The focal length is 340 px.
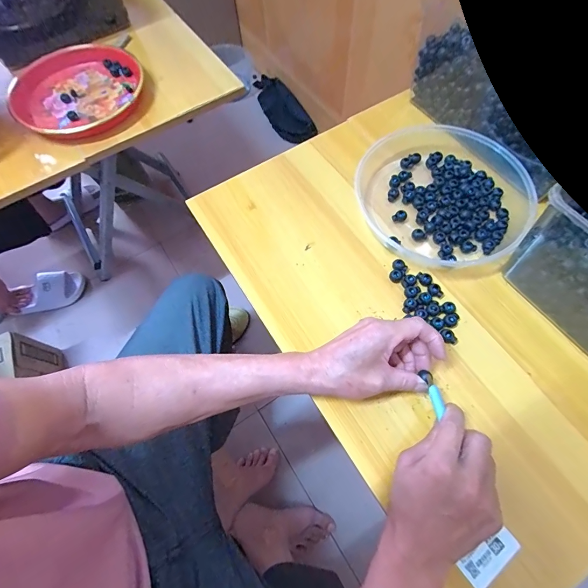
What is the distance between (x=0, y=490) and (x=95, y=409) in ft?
0.27

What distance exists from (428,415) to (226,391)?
0.22 meters

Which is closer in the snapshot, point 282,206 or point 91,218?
point 282,206

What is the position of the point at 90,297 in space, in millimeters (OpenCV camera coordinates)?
(-606, 10, 1007)

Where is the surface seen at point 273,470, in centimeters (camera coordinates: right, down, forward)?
(-4.6, 40.3, 76.8)

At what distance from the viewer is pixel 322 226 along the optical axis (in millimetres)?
463

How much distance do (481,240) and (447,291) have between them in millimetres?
91

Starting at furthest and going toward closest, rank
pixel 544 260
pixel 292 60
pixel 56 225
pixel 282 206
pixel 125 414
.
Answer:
pixel 292 60 → pixel 56 225 → pixel 282 206 → pixel 544 260 → pixel 125 414

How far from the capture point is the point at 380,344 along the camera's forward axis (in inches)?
12.78

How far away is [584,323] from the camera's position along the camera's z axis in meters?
0.37

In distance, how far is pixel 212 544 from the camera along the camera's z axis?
440 millimetres

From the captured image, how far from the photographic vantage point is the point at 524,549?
31.7cm

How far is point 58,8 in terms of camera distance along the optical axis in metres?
0.64

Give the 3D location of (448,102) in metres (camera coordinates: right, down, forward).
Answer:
(0.235, -0.293, 0.515)

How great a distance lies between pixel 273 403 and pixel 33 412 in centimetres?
63.3

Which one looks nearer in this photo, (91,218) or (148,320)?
(148,320)

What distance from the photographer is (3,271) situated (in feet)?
3.30

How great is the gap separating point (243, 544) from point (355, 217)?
22.74 inches

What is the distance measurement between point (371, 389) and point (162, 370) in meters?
0.21

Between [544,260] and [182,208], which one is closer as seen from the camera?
[544,260]

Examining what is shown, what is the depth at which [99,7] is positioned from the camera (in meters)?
0.66

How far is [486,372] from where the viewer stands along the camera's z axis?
15.16 inches

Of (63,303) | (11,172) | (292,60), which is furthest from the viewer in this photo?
(292,60)
